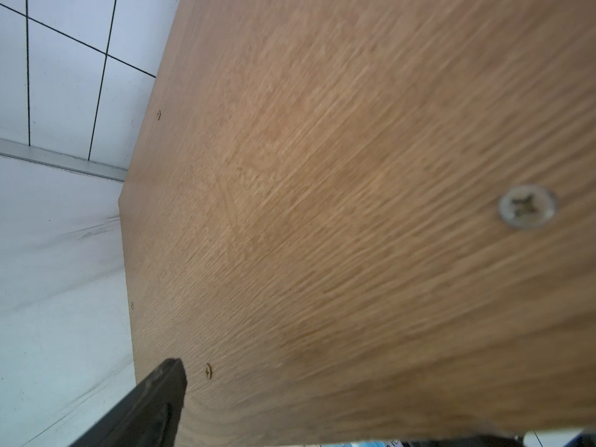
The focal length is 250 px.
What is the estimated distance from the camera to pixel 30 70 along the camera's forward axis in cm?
22.9

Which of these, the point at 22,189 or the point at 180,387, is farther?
the point at 22,189

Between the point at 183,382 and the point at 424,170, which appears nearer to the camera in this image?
the point at 424,170

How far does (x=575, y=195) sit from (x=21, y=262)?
0.365 m

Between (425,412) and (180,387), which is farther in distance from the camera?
(180,387)

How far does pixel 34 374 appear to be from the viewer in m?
0.196

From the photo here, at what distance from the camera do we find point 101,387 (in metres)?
0.220

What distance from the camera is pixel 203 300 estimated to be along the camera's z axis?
150 mm

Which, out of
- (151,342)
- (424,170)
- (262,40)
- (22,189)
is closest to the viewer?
(424,170)

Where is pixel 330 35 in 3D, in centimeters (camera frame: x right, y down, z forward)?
(1.1, -6.1, 8.7)

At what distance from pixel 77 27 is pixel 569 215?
0.352 meters

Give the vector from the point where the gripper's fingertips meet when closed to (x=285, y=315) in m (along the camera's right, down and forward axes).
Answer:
(0.002, -0.016, 0.005)

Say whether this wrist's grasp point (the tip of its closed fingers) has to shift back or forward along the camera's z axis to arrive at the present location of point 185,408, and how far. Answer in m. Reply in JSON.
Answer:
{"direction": "forward", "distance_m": 0.068}

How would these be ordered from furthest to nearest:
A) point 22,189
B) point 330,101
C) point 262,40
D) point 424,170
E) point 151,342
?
point 22,189
point 151,342
point 262,40
point 330,101
point 424,170

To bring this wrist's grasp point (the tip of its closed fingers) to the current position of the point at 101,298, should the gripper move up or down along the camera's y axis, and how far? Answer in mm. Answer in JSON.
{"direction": "down", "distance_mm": 25}

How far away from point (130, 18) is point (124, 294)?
10.45 inches

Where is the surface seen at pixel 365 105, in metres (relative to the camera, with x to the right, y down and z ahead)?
(0.020, -0.033, 0.077)

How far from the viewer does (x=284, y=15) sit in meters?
0.105

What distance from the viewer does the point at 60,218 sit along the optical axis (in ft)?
0.861

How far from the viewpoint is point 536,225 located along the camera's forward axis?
0.052 meters

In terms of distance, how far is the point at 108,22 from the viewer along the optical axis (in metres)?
0.225

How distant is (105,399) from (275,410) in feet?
0.714

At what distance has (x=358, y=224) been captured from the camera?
7.8 cm

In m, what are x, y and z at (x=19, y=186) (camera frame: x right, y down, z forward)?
(-0.304, -0.038, 0.251)

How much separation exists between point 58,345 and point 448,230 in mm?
314

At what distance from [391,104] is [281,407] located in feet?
0.360

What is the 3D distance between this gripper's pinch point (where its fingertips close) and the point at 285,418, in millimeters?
23
